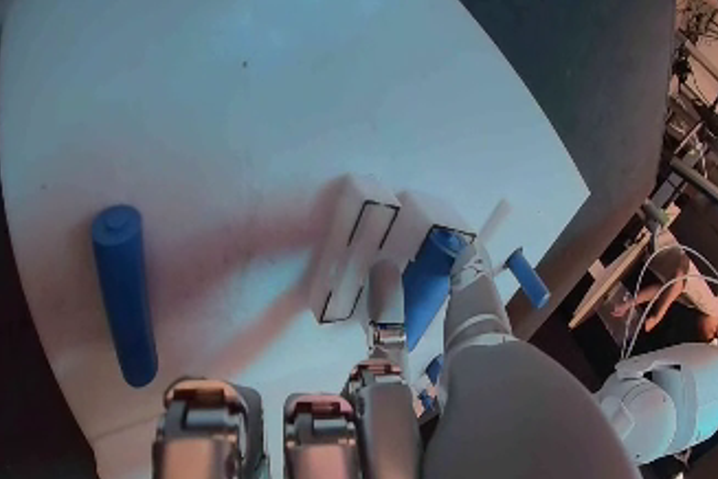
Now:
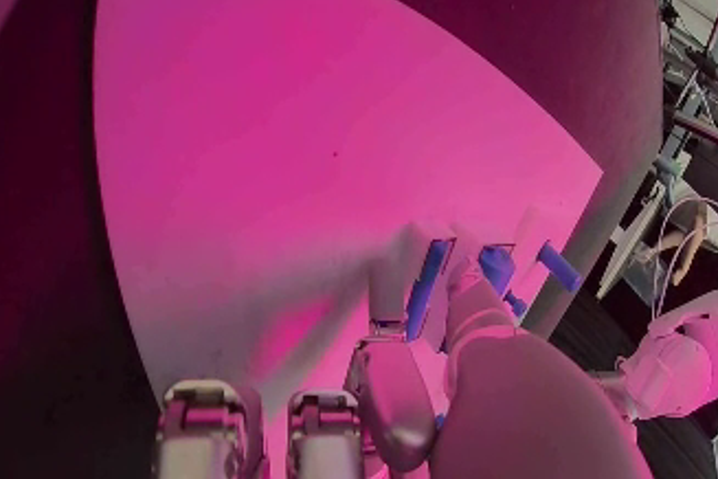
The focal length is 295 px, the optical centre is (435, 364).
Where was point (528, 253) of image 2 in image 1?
[495, 255]
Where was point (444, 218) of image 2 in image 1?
[391, 182]
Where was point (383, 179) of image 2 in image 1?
[310, 111]
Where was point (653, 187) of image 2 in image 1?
[638, 232]
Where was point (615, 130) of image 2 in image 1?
[610, 152]
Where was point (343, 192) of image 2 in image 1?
[256, 116]
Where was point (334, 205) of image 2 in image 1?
[244, 130]
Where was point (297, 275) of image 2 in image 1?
[194, 209]
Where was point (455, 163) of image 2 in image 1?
[410, 118]
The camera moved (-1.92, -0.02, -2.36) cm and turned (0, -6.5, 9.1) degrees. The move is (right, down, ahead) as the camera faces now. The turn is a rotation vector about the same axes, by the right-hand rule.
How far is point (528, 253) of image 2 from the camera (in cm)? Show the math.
Same point in image 1: (495, 255)
Lens distortion: too large to triangulate
Estimated depth ≈ 23.9 cm
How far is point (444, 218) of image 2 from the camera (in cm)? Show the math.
Same point in image 1: (391, 182)
Lens distortion: too large to triangulate
Estimated depth ≈ 14.0 cm
